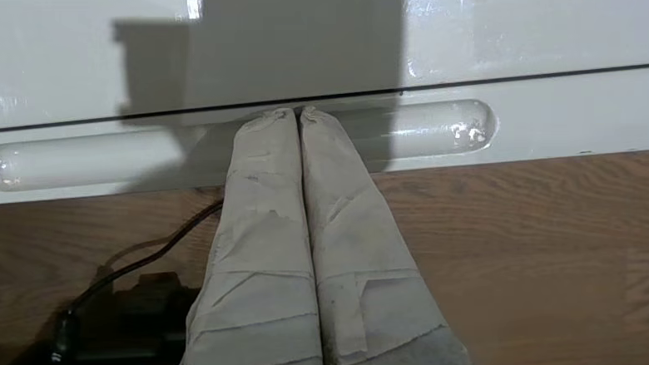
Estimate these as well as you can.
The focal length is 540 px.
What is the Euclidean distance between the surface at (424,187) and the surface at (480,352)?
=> 262mm
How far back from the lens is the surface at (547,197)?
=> 754mm
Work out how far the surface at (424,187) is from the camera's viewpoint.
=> 744mm
